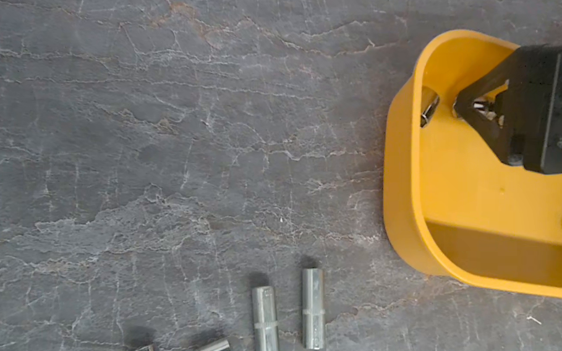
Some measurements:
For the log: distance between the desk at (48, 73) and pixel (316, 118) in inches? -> 6.9 inches.
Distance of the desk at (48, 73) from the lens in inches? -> 10.8 inches.
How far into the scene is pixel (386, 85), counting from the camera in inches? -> 13.2 inches.
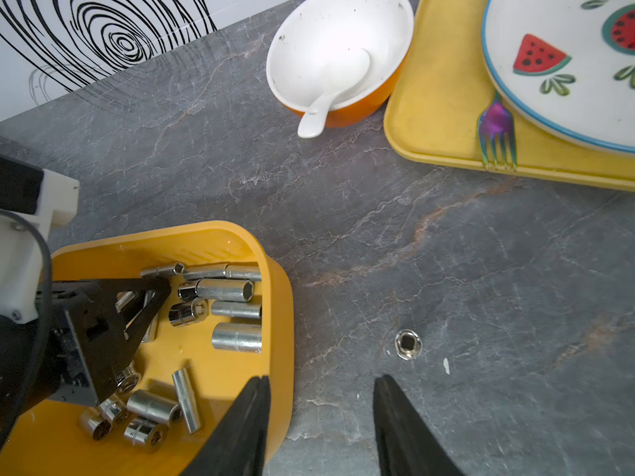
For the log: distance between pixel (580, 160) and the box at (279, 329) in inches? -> 8.8 inches.
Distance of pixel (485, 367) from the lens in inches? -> 6.6 inches.
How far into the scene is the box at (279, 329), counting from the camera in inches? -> 6.6 inches.
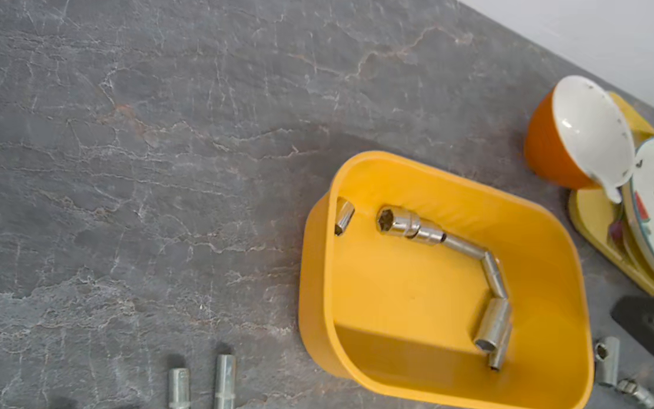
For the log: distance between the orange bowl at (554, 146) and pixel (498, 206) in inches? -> 4.9 inches.
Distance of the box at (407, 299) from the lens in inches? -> 14.6 inches.
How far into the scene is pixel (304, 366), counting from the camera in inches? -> 11.9 inches.
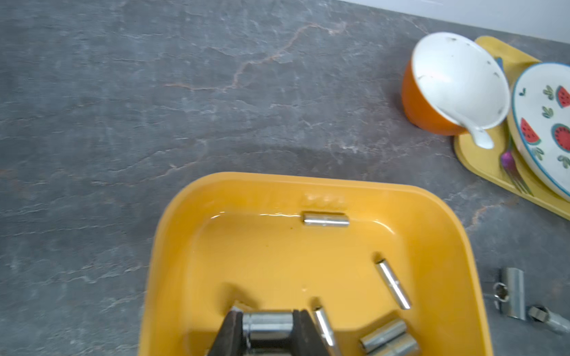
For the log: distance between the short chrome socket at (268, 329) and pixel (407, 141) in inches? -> 11.4 inches.
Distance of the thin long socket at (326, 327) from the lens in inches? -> 8.0 inches.
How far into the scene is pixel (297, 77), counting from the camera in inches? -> 11.7 inches.
